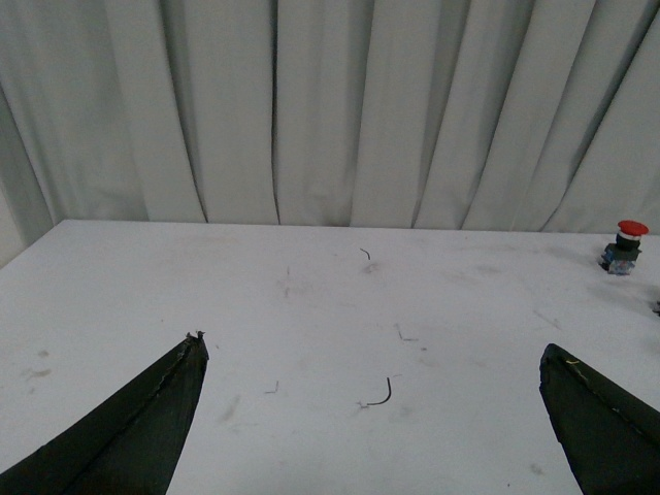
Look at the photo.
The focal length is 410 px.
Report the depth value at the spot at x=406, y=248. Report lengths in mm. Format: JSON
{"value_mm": 653}

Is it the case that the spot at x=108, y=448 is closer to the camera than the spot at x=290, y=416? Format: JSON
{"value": true}

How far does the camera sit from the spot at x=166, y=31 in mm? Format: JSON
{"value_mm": 522}

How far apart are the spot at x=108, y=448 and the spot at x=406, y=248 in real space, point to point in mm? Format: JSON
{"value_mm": 610}

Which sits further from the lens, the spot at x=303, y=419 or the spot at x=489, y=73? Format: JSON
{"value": "spot at x=489, y=73"}

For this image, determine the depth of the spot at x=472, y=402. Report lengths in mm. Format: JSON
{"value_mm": 400}

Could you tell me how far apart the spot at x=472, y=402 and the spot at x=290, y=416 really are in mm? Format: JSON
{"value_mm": 178}

